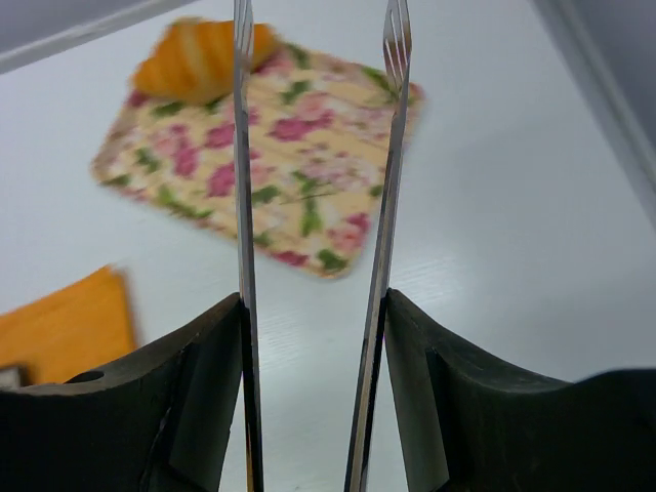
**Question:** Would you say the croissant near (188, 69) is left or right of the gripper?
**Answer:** Easy: left.

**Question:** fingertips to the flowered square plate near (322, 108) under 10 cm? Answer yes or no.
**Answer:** No.

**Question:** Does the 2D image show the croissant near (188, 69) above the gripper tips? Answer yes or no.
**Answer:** Yes.

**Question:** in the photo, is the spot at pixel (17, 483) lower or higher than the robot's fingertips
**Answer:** In the photo, the spot at pixel (17, 483) appears lower than the robot's fingertips.

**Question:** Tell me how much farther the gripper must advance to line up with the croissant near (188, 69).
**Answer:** About 29.8 cm.

